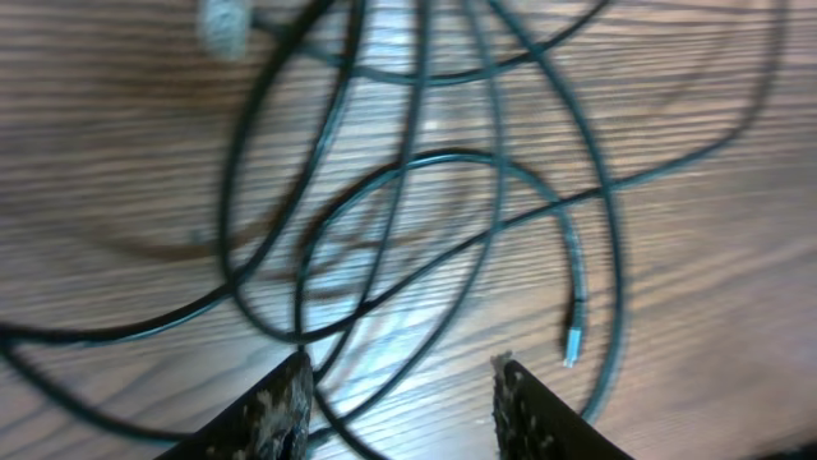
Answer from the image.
Query: In image terms, is the white tag seen at (222, 40) left of the end effector? Format: JSON
Result: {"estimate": true}
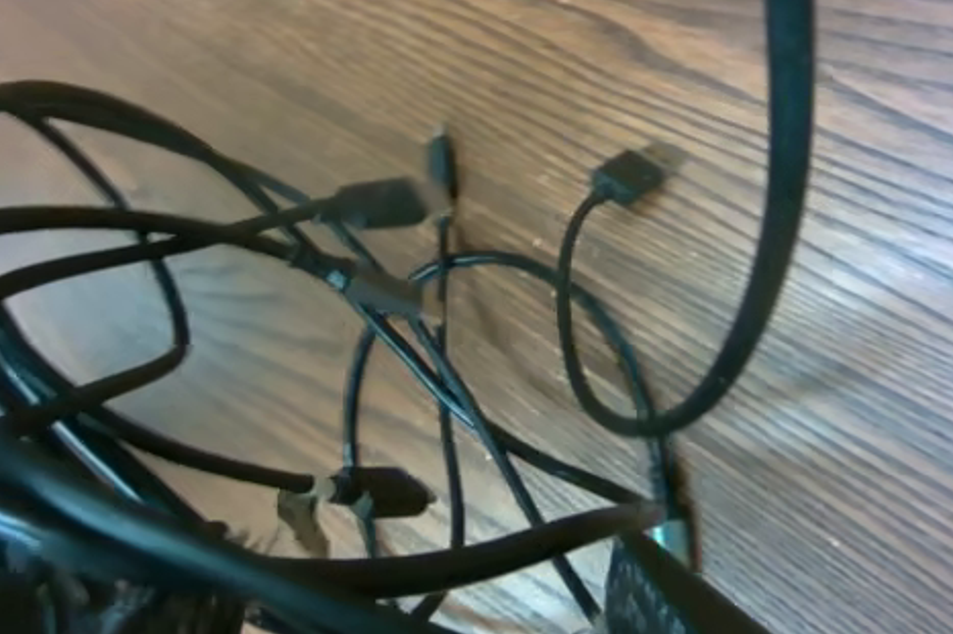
Query: In image terms, is the small black plug seen at (629, 176) left of the end effector? Format: JSON
Result: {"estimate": false}
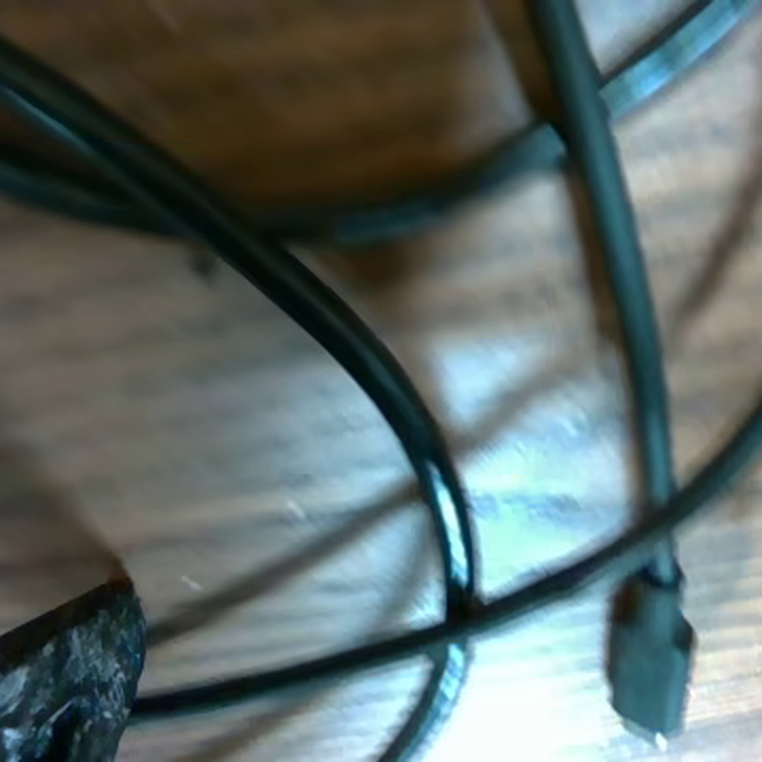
Query: In image terms, is the small plug seen at (650, 627) left of the end effector? Format: JSON
Result: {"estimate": false}
